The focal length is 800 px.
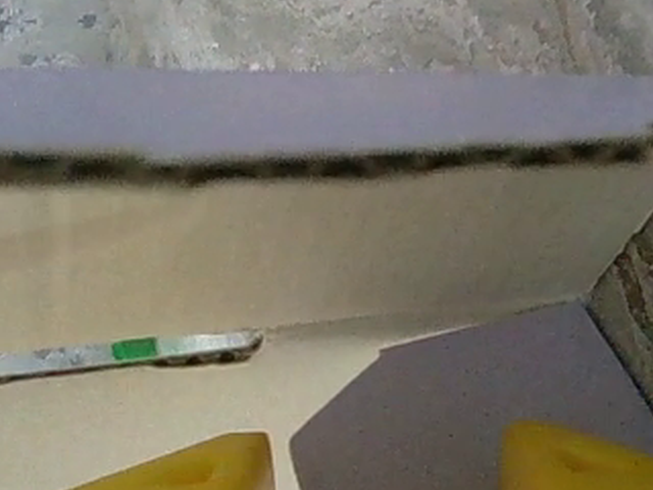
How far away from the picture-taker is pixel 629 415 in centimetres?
10.9

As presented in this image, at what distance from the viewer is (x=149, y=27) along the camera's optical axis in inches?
17.46

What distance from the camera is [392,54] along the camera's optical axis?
175mm

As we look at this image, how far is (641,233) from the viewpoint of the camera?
0.362 ft

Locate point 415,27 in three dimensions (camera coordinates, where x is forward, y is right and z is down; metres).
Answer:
(0.165, 0.019, -0.046)

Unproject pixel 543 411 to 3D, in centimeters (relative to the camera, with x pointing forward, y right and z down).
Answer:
(10.9, 3.0, 2.2)

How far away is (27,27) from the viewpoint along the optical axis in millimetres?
619

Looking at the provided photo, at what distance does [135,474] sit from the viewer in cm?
8.4

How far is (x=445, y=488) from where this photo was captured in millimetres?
100

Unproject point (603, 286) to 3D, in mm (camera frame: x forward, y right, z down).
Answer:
(120, 42, 6)

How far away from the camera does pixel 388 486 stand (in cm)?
10.1

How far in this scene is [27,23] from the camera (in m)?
0.619
